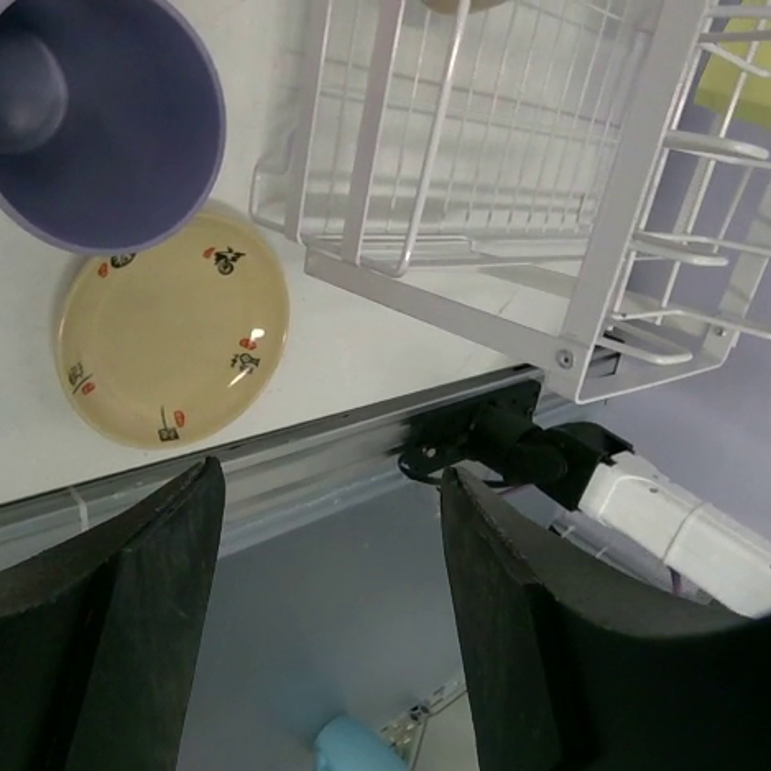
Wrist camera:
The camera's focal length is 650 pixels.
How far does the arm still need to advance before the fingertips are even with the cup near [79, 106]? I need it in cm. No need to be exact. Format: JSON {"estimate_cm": 22}
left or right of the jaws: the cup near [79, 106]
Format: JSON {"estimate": "left"}
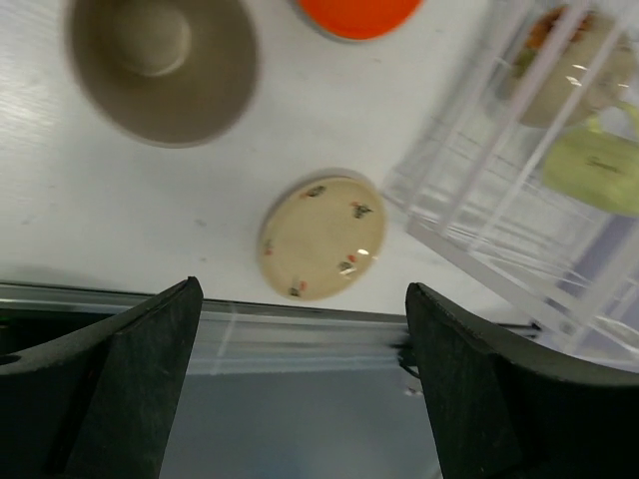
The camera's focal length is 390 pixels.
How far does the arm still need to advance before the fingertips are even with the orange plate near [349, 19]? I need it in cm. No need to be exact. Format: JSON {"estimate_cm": 27}
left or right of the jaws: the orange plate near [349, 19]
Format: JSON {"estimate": "right"}
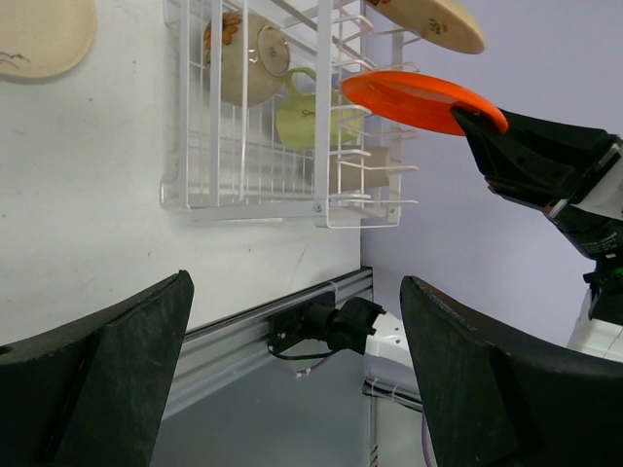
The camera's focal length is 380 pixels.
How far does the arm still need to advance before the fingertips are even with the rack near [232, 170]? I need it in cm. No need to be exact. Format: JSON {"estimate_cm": 35}
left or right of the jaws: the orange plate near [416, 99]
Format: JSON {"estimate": "right"}
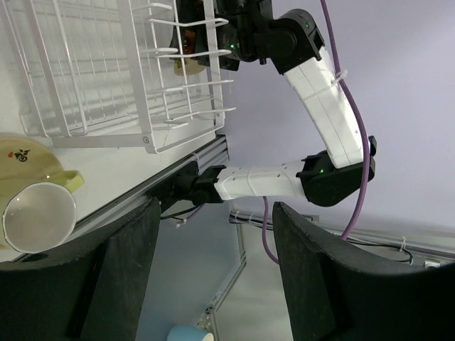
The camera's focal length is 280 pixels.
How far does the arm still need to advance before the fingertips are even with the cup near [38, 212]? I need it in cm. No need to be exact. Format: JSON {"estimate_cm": 11}
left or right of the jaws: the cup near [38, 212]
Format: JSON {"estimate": "left"}
